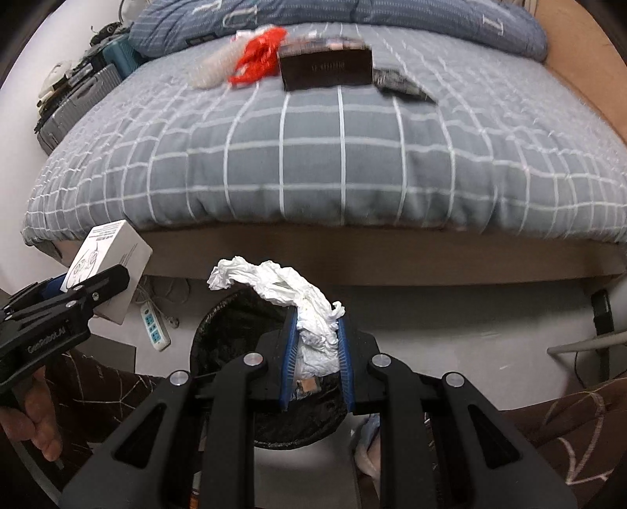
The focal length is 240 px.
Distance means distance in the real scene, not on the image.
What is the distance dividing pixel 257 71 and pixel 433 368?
2.361 feet

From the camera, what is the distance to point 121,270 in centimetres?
12.8

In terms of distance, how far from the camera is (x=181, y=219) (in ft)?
0.714

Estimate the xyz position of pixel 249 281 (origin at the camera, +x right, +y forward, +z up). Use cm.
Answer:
(-3.6, 12.1, -1.3)

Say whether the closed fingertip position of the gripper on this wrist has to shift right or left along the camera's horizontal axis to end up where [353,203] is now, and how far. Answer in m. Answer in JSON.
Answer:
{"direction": "right", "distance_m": 0.026}

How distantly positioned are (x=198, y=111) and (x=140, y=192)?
11.6 centimetres

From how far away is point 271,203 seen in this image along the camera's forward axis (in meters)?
0.195

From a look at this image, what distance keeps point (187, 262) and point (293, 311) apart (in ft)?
1.097

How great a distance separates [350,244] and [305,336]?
0.188 metres

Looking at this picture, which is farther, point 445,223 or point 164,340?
point 164,340

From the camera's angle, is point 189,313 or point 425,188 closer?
point 425,188

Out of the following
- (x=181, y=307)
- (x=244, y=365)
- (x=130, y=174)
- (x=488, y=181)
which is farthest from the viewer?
(x=181, y=307)

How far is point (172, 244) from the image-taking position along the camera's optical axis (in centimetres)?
31.3

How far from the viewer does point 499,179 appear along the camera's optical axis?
0.552 ft

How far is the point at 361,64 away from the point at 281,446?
49.6cm

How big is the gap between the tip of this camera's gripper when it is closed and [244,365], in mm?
63

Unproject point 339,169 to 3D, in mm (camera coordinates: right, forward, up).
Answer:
(15, 178, 66)

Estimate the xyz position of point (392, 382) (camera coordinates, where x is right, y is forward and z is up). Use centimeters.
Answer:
(2.2, 6.4, -3.9)

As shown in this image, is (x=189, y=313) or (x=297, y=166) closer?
(x=297, y=166)

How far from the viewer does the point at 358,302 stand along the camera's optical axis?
2.109 ft

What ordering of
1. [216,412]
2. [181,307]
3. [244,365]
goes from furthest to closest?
1. [181,307]
2. [244,365]
3. [216,412]

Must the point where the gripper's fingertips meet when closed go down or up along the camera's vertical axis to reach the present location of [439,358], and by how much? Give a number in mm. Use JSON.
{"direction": "down", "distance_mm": 240}

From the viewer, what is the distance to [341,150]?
174mm

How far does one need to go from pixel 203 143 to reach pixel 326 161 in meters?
0.119

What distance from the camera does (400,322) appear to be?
606 millimetres

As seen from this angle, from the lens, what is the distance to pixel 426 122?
0.176m

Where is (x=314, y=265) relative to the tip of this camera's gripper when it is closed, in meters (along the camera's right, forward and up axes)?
(-0.008, 0.212, 0.023)
